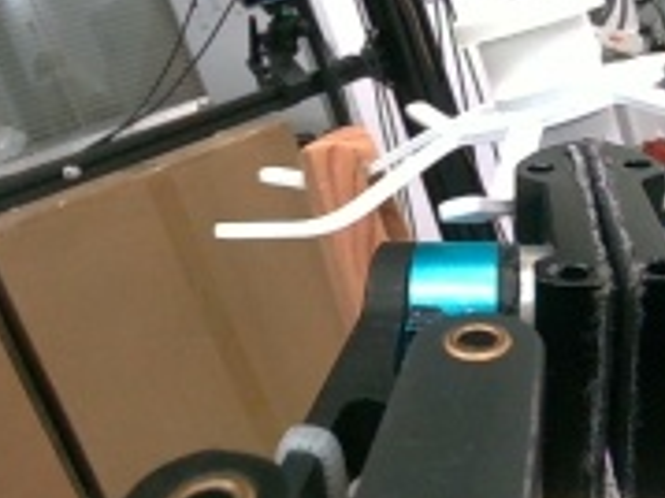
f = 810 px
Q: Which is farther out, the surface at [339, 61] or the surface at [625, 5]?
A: the surface at [625, 5]
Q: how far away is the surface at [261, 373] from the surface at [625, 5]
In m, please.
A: 1.83 meters
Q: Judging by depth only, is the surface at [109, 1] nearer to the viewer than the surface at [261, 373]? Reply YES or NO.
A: NO
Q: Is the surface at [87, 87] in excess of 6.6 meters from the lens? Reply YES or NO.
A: NO
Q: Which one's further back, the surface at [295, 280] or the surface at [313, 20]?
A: the surface at [295, 280]
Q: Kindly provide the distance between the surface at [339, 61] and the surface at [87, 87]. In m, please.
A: 1.58 meters
